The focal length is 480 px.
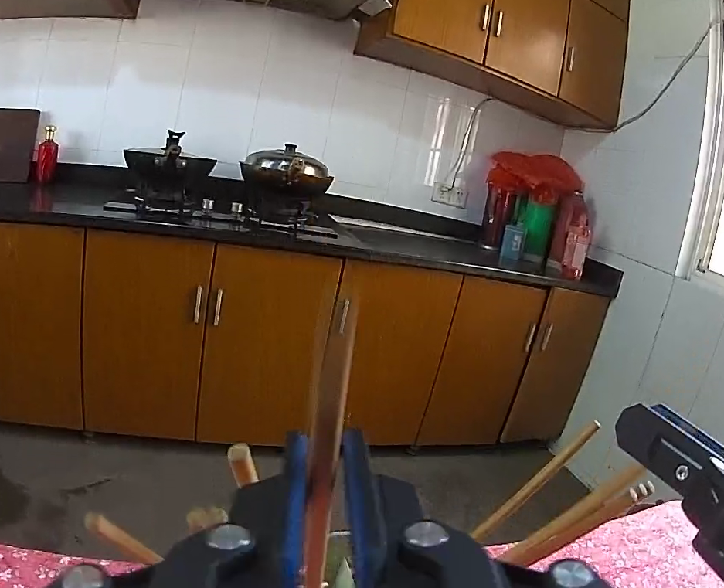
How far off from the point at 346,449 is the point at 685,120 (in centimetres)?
202.2

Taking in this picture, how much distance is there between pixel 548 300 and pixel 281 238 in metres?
1.013

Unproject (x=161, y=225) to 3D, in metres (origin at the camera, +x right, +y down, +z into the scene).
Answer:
(-0.546, -0.196, 1.215)

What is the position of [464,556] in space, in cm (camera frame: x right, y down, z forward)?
(1.8, 4.3, 7.0)

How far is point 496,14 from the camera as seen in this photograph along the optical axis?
152.6 centimetres

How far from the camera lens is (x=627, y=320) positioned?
68.06 inches

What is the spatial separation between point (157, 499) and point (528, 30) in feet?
6.881

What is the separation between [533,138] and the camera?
2154 mm

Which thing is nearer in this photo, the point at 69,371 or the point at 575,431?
the point at 69,371

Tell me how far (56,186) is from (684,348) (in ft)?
7.777

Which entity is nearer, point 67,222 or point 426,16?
point 67,222

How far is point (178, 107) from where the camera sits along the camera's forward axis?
163.6 cm

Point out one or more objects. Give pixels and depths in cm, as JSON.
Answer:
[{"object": "wooden stick", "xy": [331, 443], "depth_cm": 11.4}]

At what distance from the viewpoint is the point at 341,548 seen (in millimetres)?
271

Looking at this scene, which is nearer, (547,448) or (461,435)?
(461,435)

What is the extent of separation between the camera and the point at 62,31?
138.6 centimetres

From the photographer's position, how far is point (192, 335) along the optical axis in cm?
133.8

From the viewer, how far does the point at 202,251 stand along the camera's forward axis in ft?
4.195
